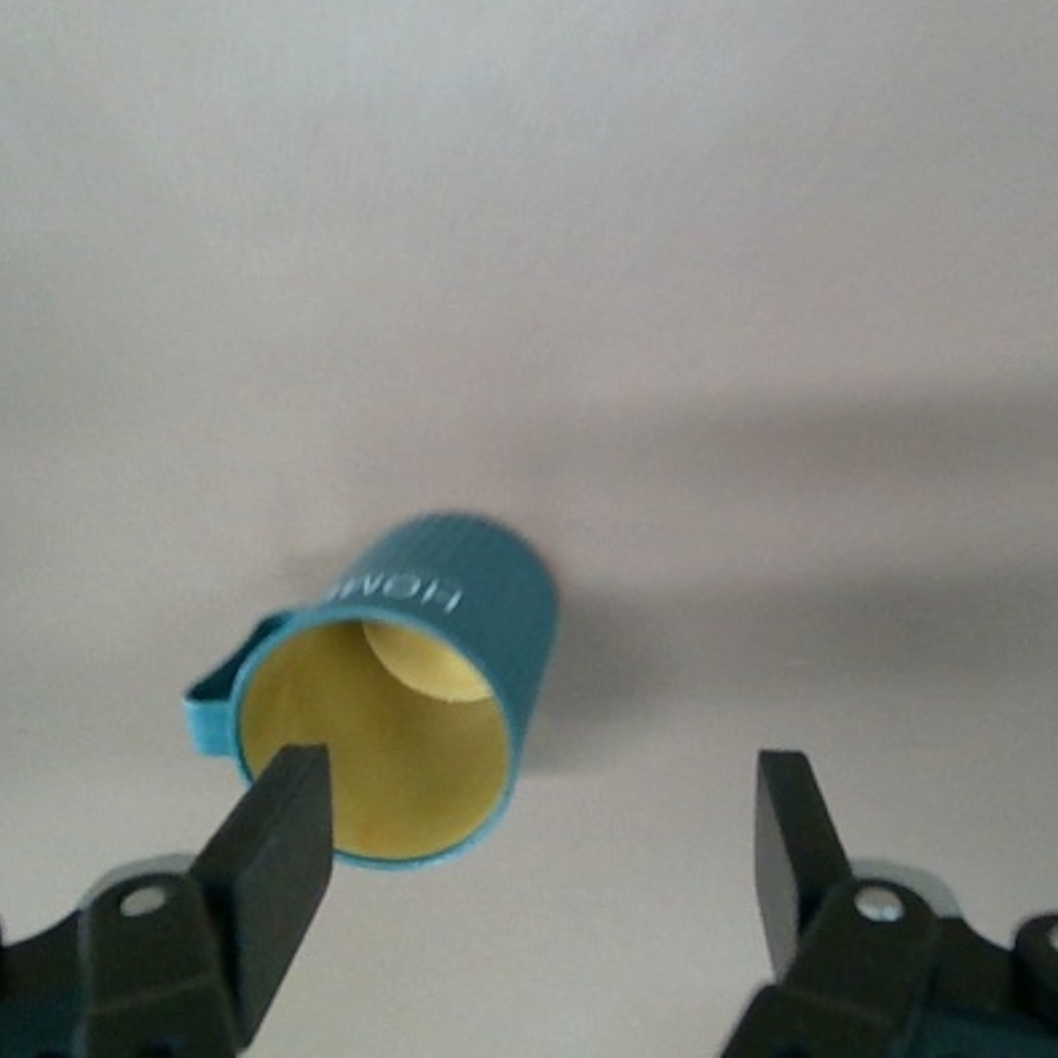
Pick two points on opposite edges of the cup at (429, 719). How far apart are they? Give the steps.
Physical size ≈ 7.4 cm
Edge pixels: (319, 601), (507, 803)
Size in pixels = √((507 - 319)² + (803 - 601)²) = 276 px
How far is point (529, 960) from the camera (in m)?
0.40
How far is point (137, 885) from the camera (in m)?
0.11
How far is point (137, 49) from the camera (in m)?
0.34
